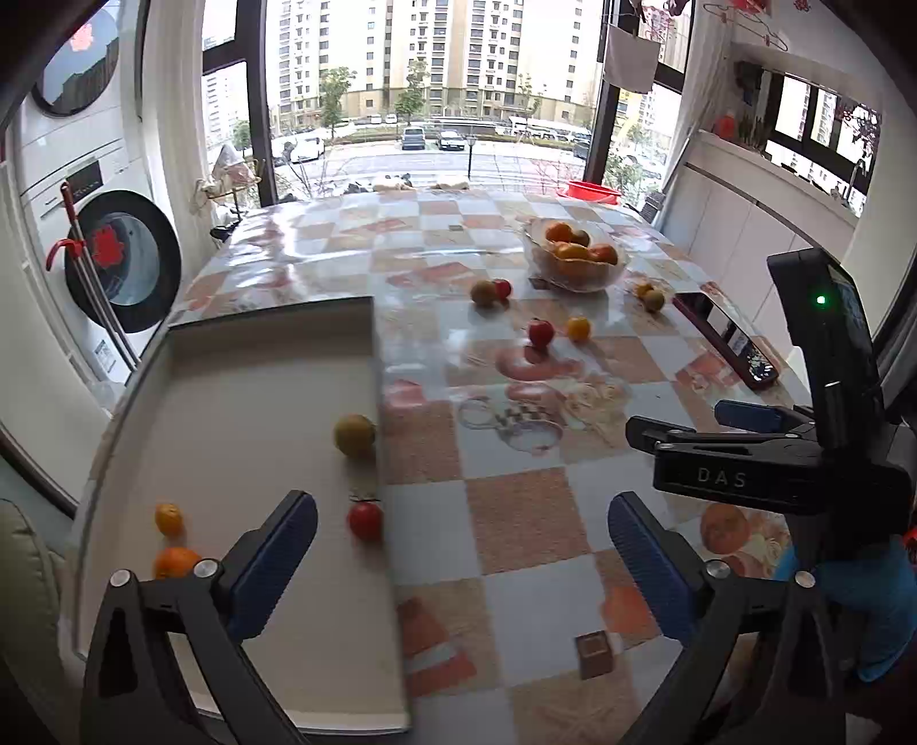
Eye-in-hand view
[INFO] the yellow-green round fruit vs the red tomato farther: yellow-green round fruit
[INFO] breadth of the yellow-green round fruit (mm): 25
